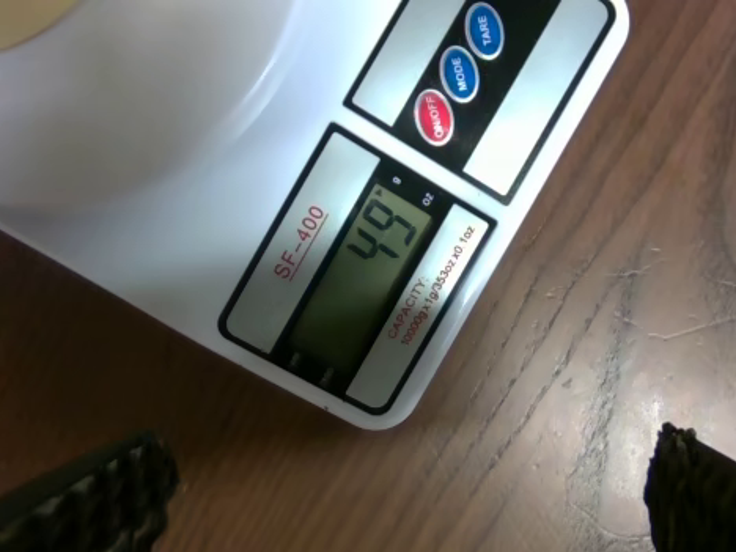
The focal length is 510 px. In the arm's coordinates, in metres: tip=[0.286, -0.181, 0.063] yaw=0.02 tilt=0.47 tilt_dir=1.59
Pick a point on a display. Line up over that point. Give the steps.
Display: at (351, 301)
Going straight down, the gripper lands at: (411, 400)
Offset right in the picture ~ -0.018 m
Offset up in the picture ~ 0.029 m
Picture right, in the arm's axes = (cos(yaw), sin(yaw)) = (cos(0.02), sin(0.02)) = (1.000, 0.020)
Picture up, in the arm's axes = (-sin(yaw), cos(yaw)) = (-0.020, 1.000)
Move = offset right * picture right + offset up * picture up = -0.018 * (1.000, 0.020) + 0.029 * (-0.020, 1.000) = (-0.019, 0.029) m
New position = tip + move = (0.286, -0.181) + (-0.019, 0.029) = (0.267, -0.152) m
Distance to move = sqrt((-0.019)**2 + 0.029**2) = 0.035 m
Already lined up (within 0.02 m)? 0.035 >= 0.02, so no
